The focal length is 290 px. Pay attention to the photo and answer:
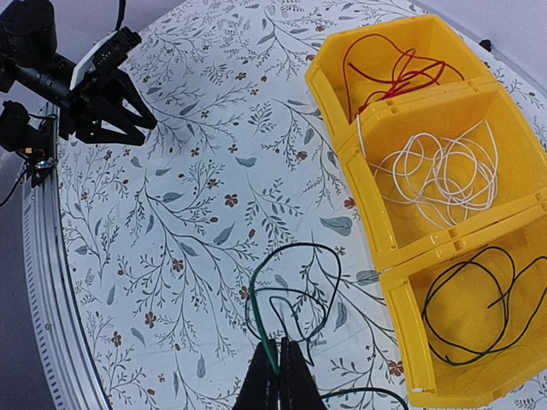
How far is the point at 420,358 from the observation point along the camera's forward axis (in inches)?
7.14

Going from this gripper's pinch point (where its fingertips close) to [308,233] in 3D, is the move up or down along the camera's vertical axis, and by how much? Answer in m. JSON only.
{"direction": "up", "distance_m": 0.022}

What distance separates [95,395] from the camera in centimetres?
27.4

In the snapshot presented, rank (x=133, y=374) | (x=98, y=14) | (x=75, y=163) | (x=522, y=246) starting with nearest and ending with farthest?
1. (x=522, y=246)
2. (x=133, y=374)
3. (x=75, y=163)
4. (x=98, y=14)

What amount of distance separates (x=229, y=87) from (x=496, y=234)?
14.71 inches

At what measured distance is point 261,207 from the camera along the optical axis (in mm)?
312

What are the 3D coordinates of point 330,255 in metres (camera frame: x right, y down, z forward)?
(0.053, 0.051, 0.273)

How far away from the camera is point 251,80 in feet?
1.281

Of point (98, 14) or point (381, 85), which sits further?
point (98, 14)

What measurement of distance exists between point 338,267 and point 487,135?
21.4 centimetres

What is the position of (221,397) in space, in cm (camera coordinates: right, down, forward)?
(-5.3, 19.6, 24.5)

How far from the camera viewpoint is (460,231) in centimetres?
17.5

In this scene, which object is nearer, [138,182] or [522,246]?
[522,246]

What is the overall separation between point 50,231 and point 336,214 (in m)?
0.466

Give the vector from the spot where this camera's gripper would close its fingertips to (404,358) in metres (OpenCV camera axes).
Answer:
(0.102, 0.071, 0.101)

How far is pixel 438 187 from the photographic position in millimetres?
254

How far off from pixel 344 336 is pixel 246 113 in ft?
0.947

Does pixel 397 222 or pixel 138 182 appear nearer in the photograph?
pixel 397 222

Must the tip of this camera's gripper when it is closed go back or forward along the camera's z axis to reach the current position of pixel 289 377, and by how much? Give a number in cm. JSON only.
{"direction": "back", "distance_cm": 2.4}

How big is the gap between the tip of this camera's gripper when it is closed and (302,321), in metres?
0.175

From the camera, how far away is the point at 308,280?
270mm

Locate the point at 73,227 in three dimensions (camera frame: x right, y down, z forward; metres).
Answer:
(-0.321, 0.039, 0.387)

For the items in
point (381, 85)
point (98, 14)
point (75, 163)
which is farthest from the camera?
point (98, 14)

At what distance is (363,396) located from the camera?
8.46 inches

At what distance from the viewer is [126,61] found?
53.3 cm

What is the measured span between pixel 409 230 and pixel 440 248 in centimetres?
8.5

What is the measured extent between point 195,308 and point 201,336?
1.22 inches
